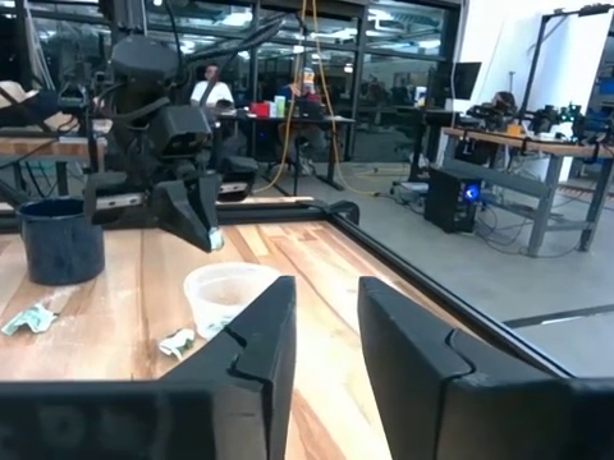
How far are the spot at pixel x=83, y=141 and the spot at pixel x=371, y=38 from each other in metres?
=> 3.86 meters
The spot at pixel x=371, y=38 closer than 2 meters to the lens? True or false?
=> false
The spot at pixel x=379, y=96 is how far from the camera in metres?
=> 4.77 meters
How far apart are the spot at pixel x=589, y=309 and the spot at pixel x=262, y=201 in real space, point to point in metres?
=> 2.25 meters
nearer the camera? the spot at pixel x=120, y=274 or the spot at pixel x=83, y=141
=> the spot at pixel x=120, y=274
